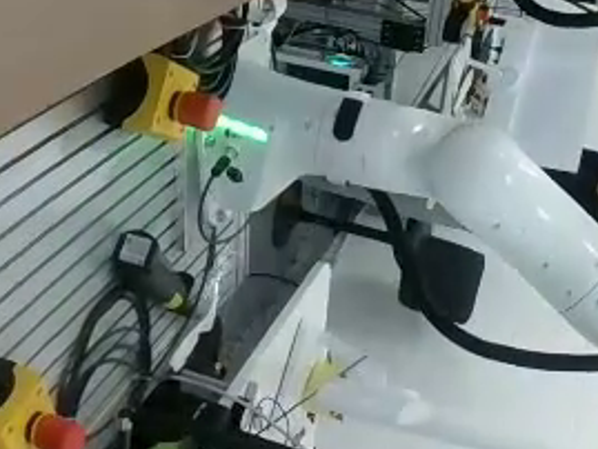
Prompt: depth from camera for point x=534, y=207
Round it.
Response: 85 cm

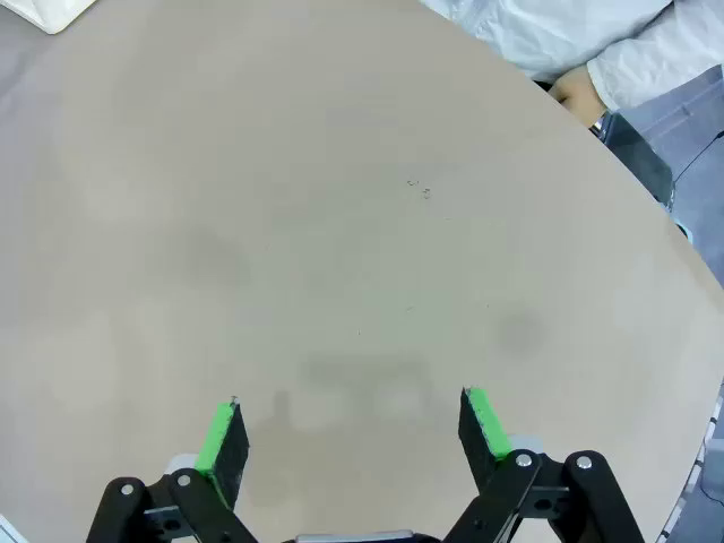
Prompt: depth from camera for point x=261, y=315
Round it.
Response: 26 cm

